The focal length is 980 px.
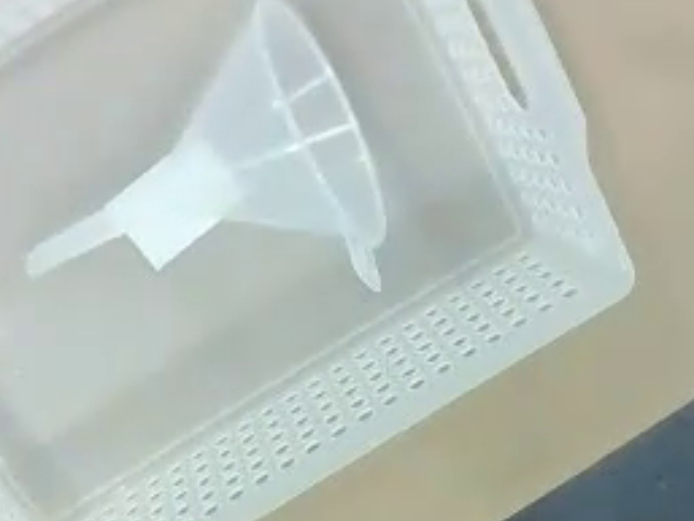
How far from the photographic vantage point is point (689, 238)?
18.03 inches

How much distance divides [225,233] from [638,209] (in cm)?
19.3

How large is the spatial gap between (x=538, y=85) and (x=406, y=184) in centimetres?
8.7

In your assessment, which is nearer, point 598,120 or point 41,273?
point 41,273

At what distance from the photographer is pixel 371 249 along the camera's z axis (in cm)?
42.8

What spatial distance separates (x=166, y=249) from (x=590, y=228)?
0.176m

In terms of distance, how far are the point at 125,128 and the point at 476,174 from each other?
0.502 ft

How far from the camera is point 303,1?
1.308ft

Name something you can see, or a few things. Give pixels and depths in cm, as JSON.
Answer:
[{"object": "colourless funnel", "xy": [271, 147], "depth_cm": 41.0}]

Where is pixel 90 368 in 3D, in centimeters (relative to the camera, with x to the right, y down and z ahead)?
(-11.2, 4.5, 41.5)

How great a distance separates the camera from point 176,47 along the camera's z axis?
0.393m

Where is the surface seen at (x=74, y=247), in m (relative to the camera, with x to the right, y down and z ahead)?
(-0.115, -0.008, 0.403)

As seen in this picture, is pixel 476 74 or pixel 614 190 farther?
pixel 614 190

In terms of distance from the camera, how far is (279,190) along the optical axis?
0.415 meters

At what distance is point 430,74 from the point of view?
41.6 centimetres

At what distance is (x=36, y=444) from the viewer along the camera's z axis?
416mm

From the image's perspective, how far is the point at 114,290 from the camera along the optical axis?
410mm

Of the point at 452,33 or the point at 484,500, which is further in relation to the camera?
the point at 484,500
